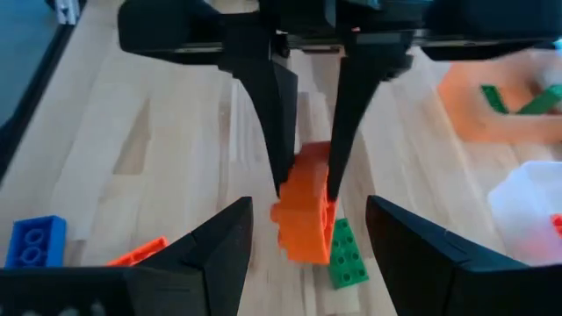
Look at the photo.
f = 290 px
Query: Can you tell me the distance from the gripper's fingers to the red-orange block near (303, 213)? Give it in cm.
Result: It measures 3.1 cm.
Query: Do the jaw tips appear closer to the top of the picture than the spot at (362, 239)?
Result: Yes.
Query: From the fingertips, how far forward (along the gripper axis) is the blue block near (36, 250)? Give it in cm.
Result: The blue block near (36, 250) is 10.5 cm ahead.
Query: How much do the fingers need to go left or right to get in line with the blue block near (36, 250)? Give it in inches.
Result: Close to 9.0 in left.
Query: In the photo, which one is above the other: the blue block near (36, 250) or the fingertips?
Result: The fingertips appear above the blue block near (36, 250) in the photo.
